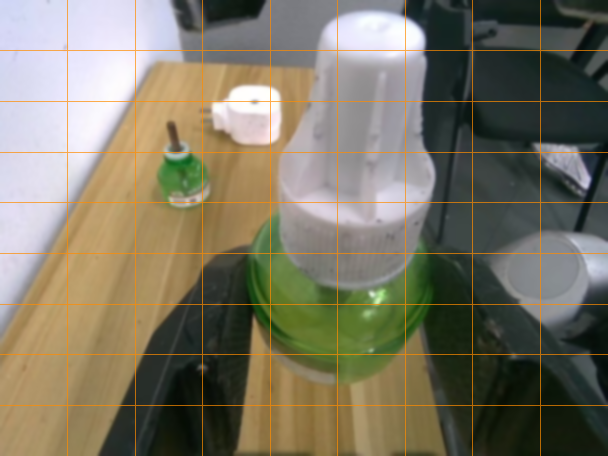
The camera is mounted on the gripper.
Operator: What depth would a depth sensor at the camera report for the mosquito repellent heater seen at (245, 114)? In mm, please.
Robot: Around 385 mm.
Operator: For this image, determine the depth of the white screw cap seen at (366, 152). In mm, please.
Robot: Around 57 mm.
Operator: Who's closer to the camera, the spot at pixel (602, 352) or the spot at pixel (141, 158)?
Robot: The spot at pixel (602, 352).
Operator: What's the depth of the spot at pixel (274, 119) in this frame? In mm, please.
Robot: Around 395 mm.
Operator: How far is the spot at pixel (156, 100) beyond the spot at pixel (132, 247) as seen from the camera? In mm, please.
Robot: Around 146 mm.
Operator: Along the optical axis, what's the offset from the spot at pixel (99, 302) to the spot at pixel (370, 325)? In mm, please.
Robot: Around -202 mm.
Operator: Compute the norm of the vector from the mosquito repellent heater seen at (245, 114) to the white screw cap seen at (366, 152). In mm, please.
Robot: Around 349 mm.
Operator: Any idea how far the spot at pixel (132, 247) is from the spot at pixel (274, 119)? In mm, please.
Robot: Around 189 mm.
